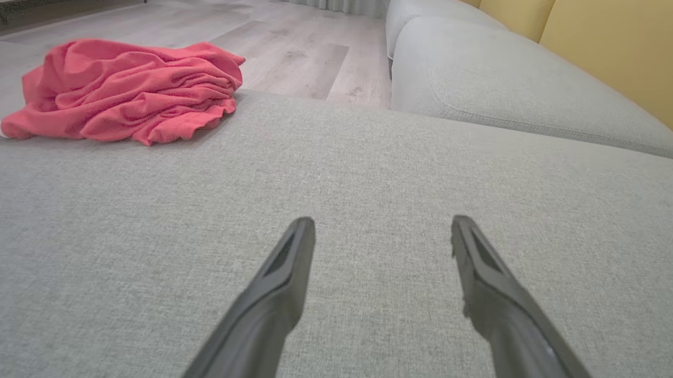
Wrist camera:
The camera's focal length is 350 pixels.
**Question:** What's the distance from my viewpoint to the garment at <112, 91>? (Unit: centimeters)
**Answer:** Maybe 28.6cm.

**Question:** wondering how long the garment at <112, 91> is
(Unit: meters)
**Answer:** 0.190m, roughly.

